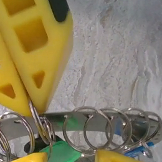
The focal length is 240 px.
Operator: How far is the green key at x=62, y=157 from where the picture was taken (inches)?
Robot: 4.7 in.
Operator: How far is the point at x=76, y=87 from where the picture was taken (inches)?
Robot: 10.4 in.
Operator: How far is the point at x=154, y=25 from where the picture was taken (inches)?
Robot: 11.5 in.
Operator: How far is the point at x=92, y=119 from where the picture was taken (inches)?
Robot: 4.6 in.
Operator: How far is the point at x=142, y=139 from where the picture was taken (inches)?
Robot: 5.1 in.
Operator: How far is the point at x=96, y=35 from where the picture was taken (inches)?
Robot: 11.4 in.
